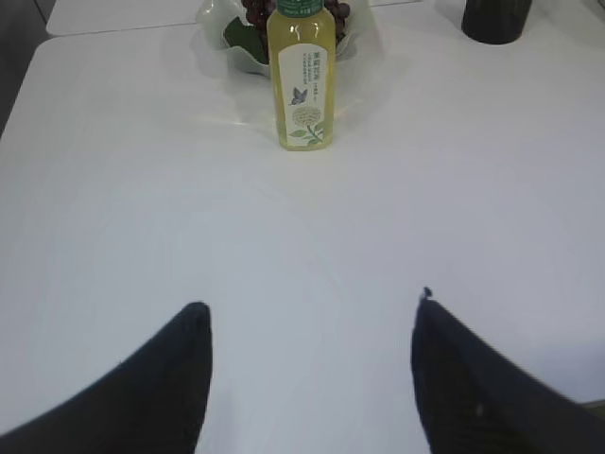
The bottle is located 35cm from the end effector's fingertips.
